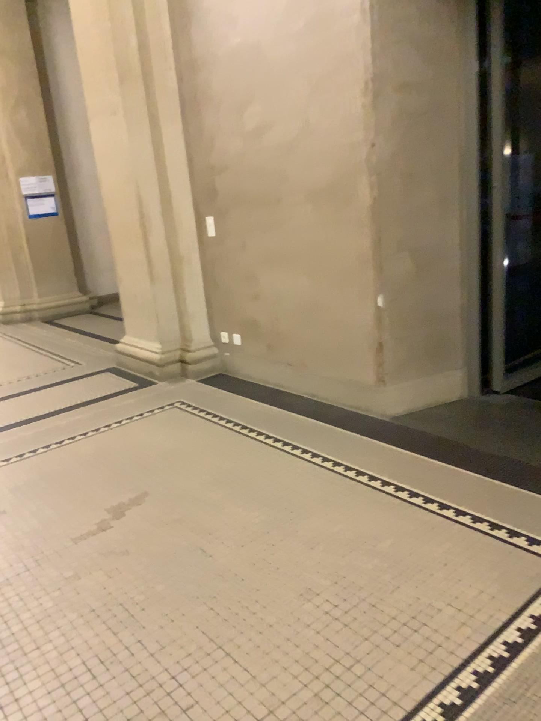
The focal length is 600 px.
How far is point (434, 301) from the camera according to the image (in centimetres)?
362

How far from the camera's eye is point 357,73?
125 inches

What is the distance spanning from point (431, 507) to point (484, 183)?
78.8 inches

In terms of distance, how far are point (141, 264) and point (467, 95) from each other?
8.80 feet

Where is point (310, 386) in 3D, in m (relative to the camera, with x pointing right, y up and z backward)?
(0.27, -0.22, -4.06)

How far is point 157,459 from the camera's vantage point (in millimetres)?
3348

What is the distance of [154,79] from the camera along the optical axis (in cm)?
431

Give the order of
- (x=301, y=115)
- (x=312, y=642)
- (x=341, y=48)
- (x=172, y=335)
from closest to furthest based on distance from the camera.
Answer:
(x=312, y=642), (x=341, y=48), (x=301, y=115), (x=172, y=335)

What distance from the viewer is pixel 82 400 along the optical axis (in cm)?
443

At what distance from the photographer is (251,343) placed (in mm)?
4484

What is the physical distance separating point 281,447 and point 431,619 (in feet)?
4.99

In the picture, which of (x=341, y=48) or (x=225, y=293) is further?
(x=225, y=293)

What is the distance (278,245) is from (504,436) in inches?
71.3

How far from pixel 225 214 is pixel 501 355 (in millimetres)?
2113

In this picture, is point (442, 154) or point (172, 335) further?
point (172, 335)

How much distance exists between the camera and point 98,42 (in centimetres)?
436

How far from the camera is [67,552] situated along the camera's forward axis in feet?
8.25

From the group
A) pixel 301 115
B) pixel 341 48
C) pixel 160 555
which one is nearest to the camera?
pixel 160 555

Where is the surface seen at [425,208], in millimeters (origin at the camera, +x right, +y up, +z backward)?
(896, 827, -3453)

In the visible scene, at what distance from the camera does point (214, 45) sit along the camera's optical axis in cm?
395

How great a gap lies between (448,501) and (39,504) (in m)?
1.94

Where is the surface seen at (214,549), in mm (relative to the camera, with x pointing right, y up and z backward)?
(-223, -797, -2438)

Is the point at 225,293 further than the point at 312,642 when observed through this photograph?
Yes
